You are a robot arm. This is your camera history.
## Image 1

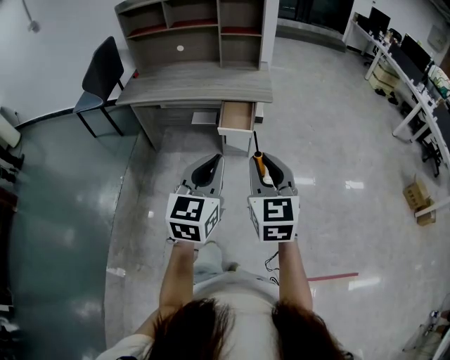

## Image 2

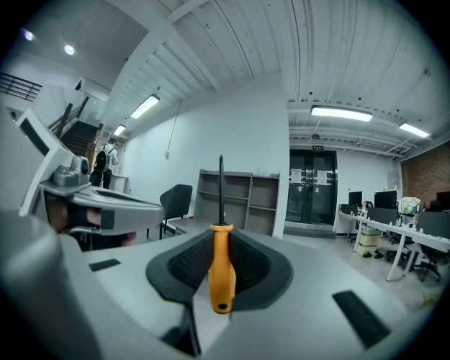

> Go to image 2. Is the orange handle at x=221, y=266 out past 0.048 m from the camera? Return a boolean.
true
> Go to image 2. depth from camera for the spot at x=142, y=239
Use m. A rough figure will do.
around 1.2 m
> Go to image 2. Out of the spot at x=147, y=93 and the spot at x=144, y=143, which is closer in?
the spot at x=147, y=93
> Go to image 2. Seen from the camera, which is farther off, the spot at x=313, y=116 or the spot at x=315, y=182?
the spot at x=315, y=182
